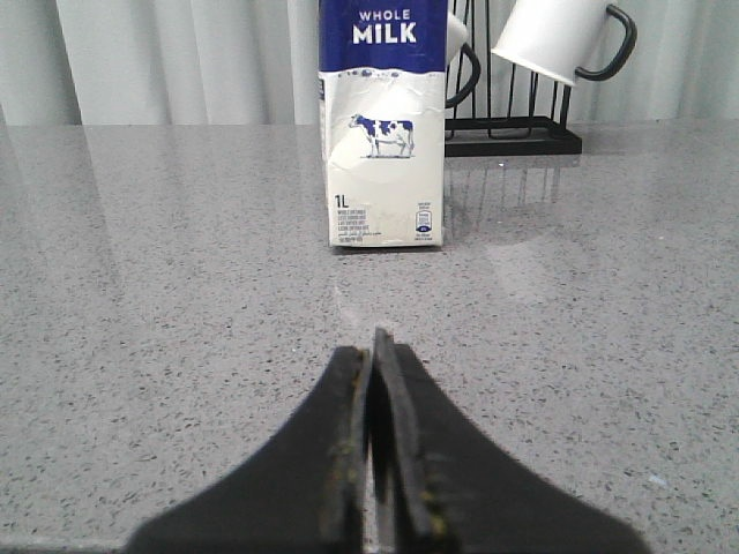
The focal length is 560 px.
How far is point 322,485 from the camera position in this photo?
0.067 m

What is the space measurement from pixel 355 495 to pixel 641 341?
0.244 m

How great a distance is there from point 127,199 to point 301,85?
0.319 metres

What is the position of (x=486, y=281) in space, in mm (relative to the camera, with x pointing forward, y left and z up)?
(335, -69, -18)

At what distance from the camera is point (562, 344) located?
0.898 feet

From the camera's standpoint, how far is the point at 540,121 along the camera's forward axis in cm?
68.5

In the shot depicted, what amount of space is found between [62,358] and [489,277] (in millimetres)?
230

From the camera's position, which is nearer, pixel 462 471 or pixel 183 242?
pixel 462 471

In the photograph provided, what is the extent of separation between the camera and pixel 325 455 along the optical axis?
0.074 metres

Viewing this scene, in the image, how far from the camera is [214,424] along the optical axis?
0.748 feet

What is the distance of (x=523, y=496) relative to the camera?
2.58 inches

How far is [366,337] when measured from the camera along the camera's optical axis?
0.929ft

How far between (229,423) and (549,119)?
1.894ft

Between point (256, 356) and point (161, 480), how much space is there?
7.8cm

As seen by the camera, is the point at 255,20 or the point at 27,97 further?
the point at 27,97

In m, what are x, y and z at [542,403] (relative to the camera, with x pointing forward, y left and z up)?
(0.235, -0.071, -0.063)

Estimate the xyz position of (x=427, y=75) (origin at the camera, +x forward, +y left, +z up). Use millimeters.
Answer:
(326, -33, 101)

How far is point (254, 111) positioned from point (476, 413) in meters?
0.614

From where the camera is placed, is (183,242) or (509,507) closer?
(509,507)

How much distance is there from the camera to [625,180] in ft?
1.655

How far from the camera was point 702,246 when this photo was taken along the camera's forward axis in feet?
1.222

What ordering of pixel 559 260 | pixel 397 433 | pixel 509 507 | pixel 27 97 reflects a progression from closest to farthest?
1. pixel 509 507
2. pixel 397 433
3. pixel 559 260
4. pixel 27 97

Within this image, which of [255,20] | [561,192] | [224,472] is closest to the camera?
[224,472]
